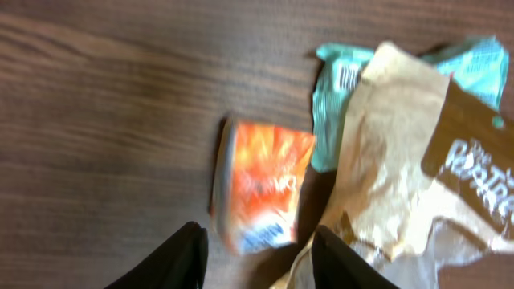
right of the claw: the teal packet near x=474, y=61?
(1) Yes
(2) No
1
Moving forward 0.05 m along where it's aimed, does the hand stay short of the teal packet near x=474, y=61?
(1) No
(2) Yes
2
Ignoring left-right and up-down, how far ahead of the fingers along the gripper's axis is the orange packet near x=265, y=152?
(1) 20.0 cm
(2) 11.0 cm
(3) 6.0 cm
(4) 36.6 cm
3
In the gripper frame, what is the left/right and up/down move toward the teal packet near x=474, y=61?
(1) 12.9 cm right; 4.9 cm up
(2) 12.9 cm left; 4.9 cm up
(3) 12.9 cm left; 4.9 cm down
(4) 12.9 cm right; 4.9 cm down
1
